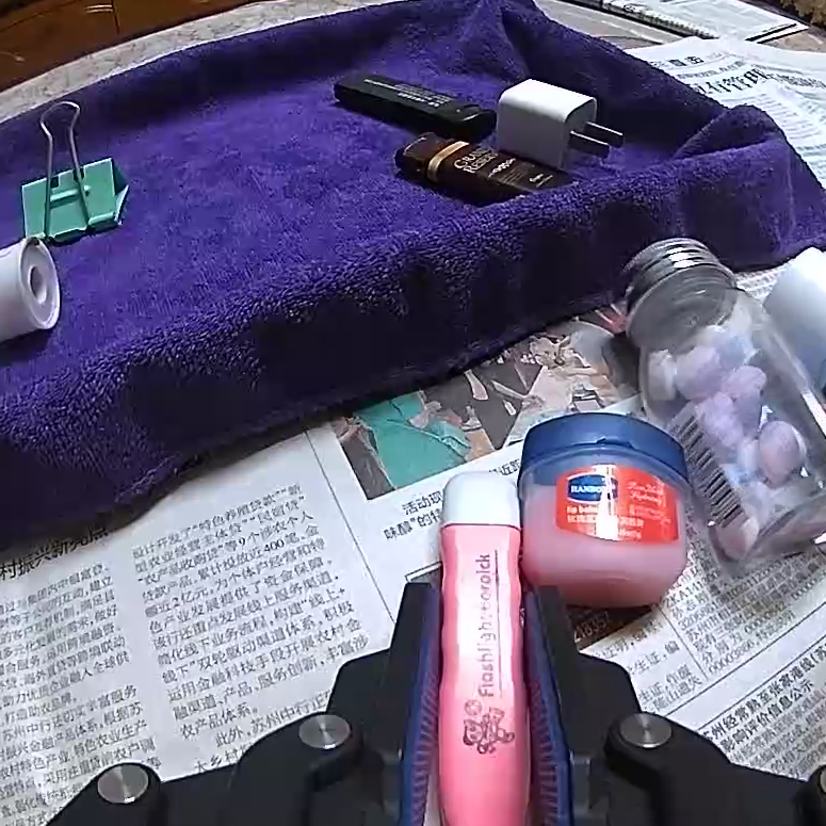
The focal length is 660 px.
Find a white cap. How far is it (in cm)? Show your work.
Position in the image: (480, 497)
Edge pixels: (443, 498), (518, 500)
Apparent size = √((518 − 443)² + (500 − 498)²) = 75 px
True size ≈ 1.5 cm
Distance from the camera = focal length × true size ÷ apparent size = 660 × 1.5 ÷ 75 = 13.2 cm
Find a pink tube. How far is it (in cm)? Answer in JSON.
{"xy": [480, 737], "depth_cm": 10.5}
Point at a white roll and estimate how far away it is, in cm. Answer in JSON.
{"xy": [6, 289], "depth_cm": 15.3}
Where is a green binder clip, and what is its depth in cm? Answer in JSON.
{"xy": [77, 203], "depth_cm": 20.1}
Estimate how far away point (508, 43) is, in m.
0.28
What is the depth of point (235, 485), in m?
0.15
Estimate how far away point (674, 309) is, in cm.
15.1
